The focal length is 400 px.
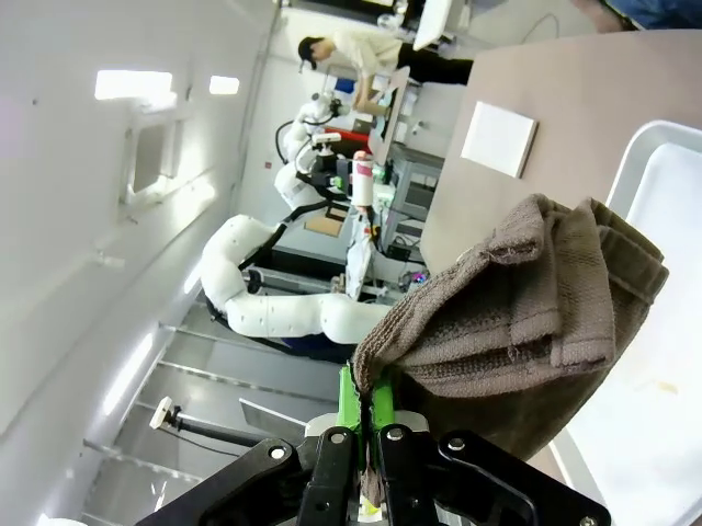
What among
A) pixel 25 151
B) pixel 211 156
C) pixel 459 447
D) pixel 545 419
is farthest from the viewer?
pixel 211 156

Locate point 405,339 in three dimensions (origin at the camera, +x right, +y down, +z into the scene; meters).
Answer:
(0.017, 0.021, 0.123)

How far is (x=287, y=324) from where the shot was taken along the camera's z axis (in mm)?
1000

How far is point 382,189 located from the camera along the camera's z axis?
2411mm

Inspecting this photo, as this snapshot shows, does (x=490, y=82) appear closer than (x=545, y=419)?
No

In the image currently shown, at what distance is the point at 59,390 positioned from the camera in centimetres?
202.0

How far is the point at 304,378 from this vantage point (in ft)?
13.654

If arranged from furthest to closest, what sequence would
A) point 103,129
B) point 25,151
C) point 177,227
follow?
point 177,227 > point 103,129 > point 25,151

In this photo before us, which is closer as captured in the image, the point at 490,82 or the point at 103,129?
the point at 490,82

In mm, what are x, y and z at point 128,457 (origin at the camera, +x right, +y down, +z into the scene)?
(-1702, 1416, 2520)

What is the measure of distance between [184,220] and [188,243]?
1.126 feet

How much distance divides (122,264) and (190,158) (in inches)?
65.09

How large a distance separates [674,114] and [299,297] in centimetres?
91.0

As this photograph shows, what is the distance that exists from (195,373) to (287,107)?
3.956 metres

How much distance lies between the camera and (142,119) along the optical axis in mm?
2535

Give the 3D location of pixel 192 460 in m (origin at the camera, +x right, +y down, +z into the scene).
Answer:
(-1.326, 1.573, 2.928)

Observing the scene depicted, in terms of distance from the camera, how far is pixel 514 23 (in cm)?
256.6

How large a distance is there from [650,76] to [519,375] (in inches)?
17.68

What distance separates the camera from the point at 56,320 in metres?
1.950

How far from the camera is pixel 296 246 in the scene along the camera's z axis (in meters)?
5.979

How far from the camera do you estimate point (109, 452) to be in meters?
2.442

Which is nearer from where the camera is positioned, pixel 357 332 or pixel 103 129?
pixel 357 332

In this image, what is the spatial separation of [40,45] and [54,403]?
2064 mm
